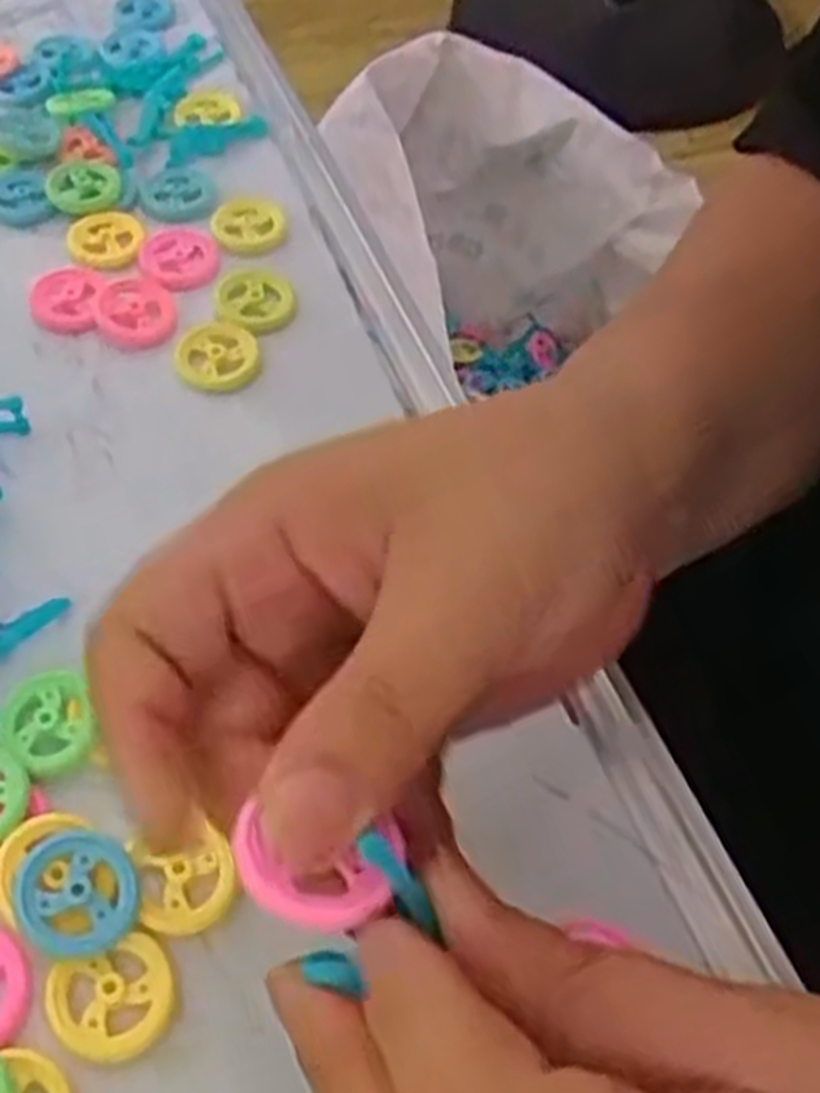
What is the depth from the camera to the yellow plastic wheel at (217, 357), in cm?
40.4
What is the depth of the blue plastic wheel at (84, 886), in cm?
27.9
